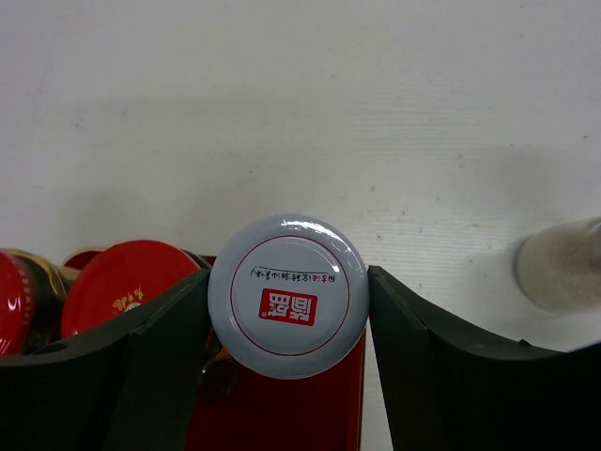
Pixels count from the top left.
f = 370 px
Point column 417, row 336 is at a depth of 8.3cm.
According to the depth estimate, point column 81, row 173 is 32.6cm from the camera.
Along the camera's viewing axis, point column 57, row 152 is 33.2cm out.
